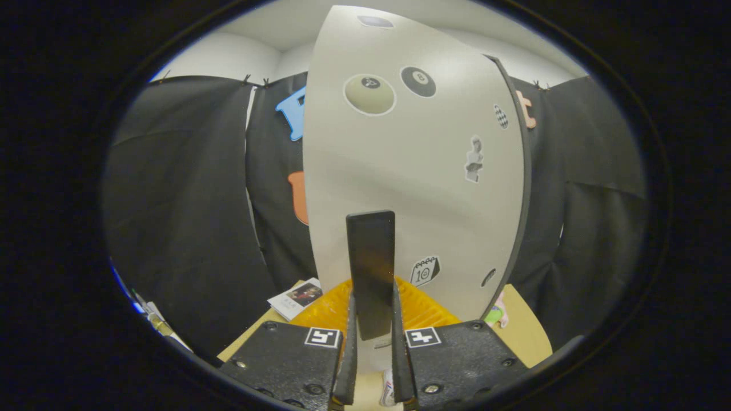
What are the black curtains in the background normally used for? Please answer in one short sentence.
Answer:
They are normally used to block light or to screen off an area.
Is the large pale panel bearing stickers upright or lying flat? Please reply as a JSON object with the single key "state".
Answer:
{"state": "upright"}
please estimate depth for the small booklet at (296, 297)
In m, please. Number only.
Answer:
0.603
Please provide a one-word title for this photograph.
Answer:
Gripper
